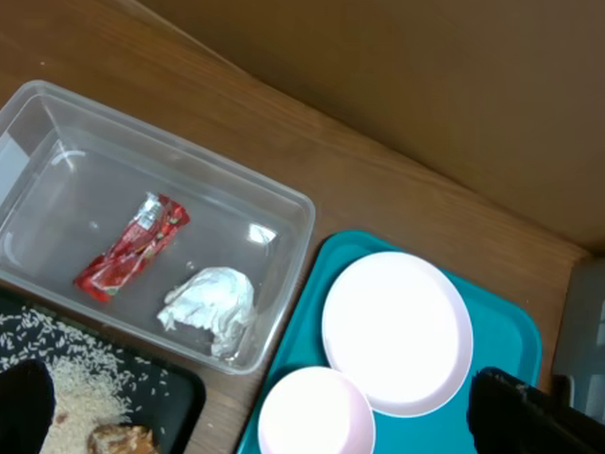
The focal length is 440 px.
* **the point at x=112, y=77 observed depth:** 54.0 cm.
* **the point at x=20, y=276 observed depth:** 43.8 cm.
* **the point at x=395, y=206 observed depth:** 59.3 cm.
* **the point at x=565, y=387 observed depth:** 55.5 cm.
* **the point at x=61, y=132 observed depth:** 47.9 cm.
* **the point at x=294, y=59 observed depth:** 54.0 cm.
